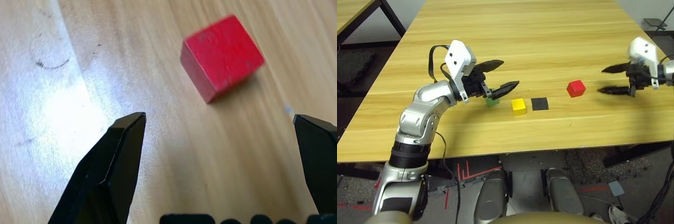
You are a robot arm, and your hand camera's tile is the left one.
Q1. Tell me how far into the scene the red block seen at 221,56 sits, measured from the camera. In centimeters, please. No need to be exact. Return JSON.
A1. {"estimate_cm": 16}

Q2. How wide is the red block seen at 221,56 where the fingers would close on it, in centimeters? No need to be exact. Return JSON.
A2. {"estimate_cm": 5}

